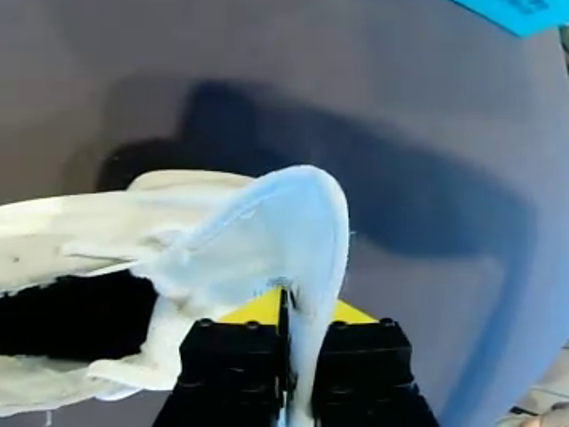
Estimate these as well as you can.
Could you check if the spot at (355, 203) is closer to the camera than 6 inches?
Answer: no
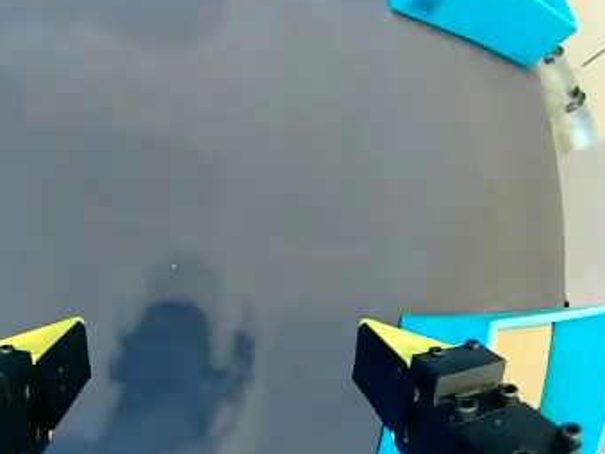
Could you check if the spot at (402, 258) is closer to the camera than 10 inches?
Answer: no
